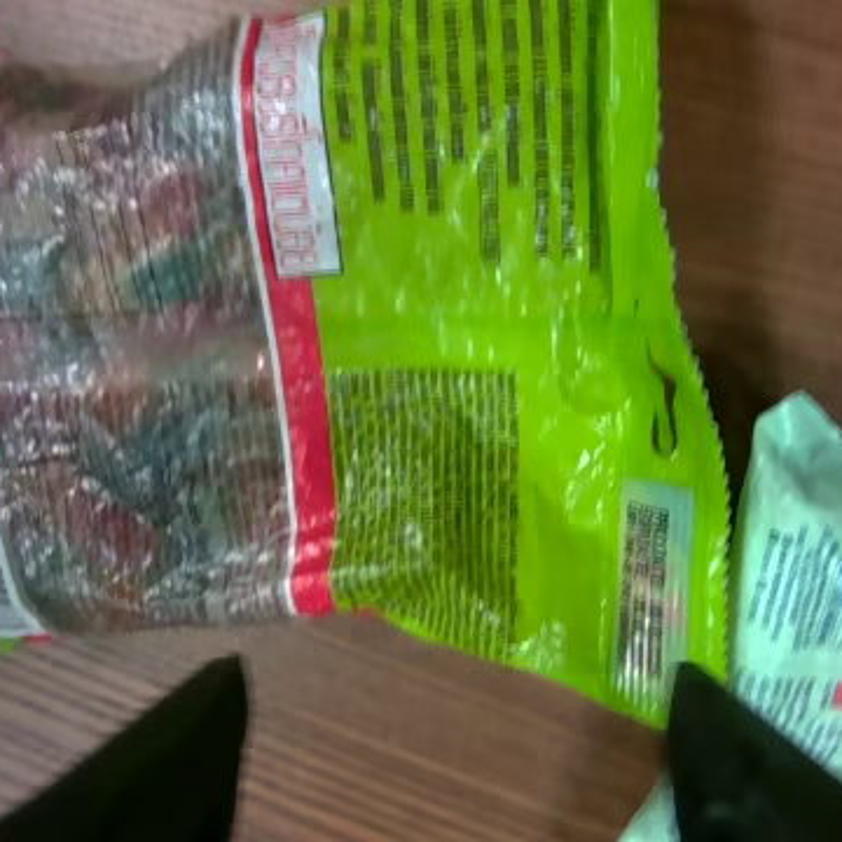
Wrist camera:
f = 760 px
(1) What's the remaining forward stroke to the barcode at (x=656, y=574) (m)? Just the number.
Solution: 0.045
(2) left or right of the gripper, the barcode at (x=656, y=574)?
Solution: right
